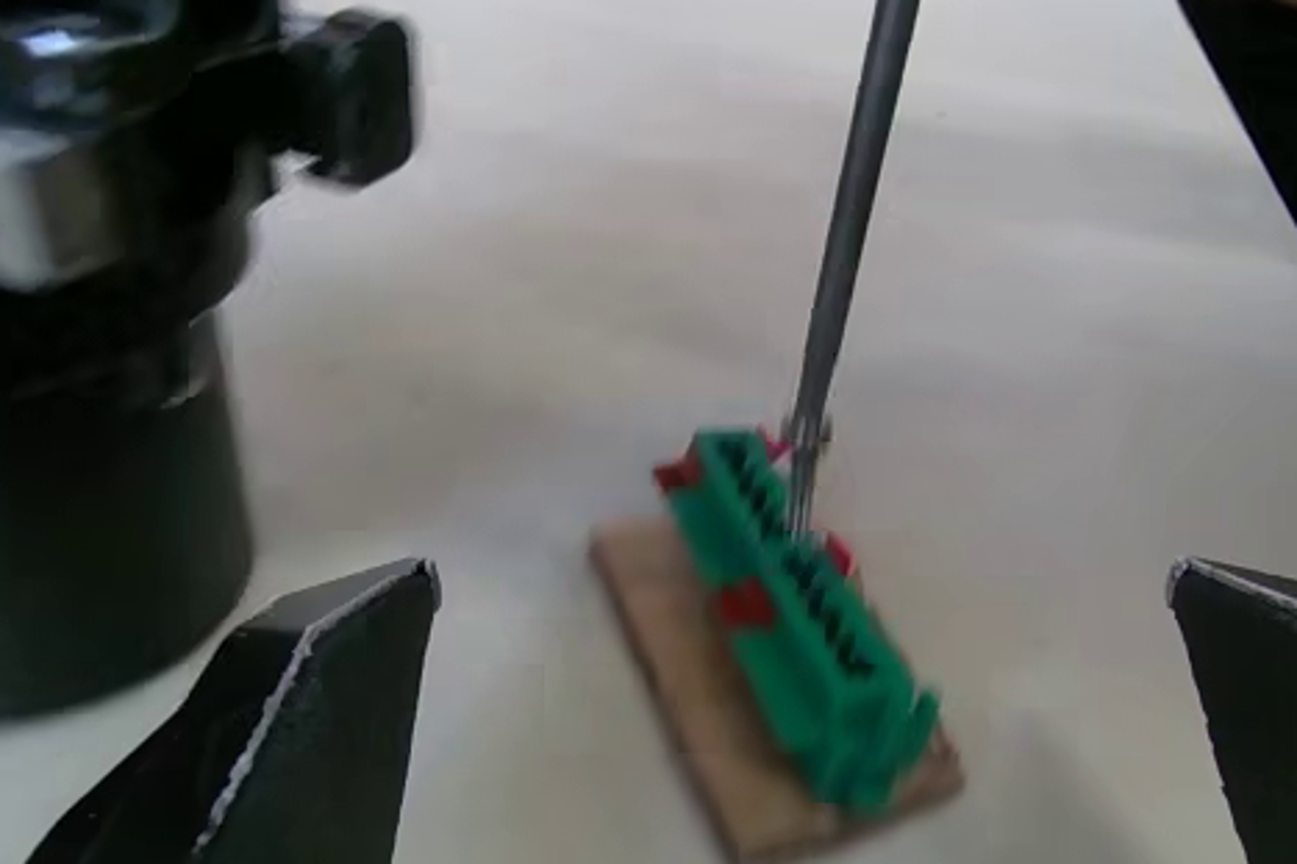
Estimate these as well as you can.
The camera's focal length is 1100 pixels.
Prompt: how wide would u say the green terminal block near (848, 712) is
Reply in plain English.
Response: The green terminal block near (848, 712) is approximately 1.4 cm in width.

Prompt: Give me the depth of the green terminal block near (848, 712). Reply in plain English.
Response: Looking through the camera, the green terminal block near (848, 712) is about 10.3 cm away.

